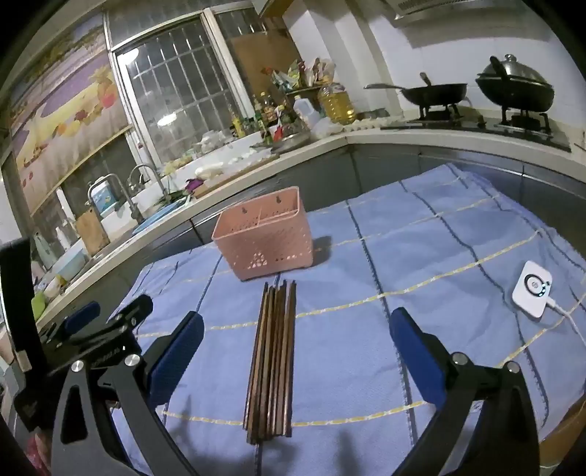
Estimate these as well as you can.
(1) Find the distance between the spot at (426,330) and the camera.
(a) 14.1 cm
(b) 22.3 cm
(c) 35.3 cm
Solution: (b)
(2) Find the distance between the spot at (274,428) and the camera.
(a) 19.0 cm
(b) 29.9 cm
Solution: (a)
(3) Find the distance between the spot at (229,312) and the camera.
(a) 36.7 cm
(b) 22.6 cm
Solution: (a)
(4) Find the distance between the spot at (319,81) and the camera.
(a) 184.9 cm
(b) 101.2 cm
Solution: (b)
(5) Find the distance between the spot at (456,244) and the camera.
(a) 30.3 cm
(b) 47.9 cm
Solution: (a)
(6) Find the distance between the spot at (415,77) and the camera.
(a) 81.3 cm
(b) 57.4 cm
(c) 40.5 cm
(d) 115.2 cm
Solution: (a)
